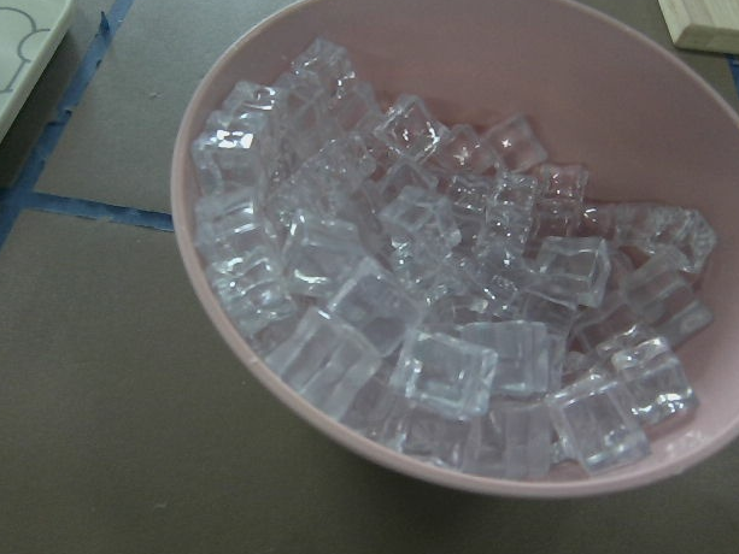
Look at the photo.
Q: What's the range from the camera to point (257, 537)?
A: In camera coordinates, point (257, 537) has a depth of 0.212 m.
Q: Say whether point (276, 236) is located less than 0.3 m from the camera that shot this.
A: Yep.
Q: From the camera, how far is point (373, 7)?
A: The photo places point (373, 7) at a depth of 0.224 m.
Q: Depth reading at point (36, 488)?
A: In this image, the depth of point (36, 488) is roughly 0.212 m.
